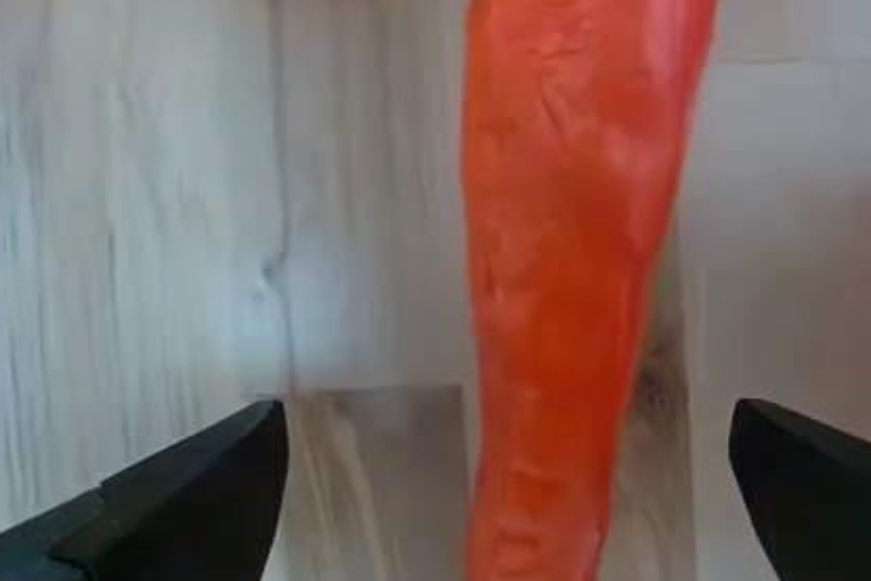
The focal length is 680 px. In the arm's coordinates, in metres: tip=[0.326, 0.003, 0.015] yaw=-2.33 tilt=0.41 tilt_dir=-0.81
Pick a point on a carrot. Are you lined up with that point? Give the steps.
Carrot: at (578, 292)
Going straight down, the gripper lands at: (510, 436)
Gap right in the picture ≈ 0.009 m
Gap up in the picture ≈ 0.022 m
Picture right, in the arm's axes = (cos(yaw), sin(yaw)) = (cos(-2.33), sin(-2.33)) = (-0.688, -0.725)
Picture up, in the arm's axes = (-sin(yaw), cos(yaw)) = (0.725, -0.688)
Move = gap right × picture right + gap up × picture up = 0.009 × (-0.688, -0.725) + 0.022 × (0.725, -0.688) = (0.010, -0.022) m
Target = tip + move = (0.326, 0.003) + (0.010, -0.022) = (0.336, -0.019) m
Length of the move = √(0.010² + (-0.022)²) = 0.024 m
Lined up (within 0.02 m)? 0.024 ≥ 0.02, so no
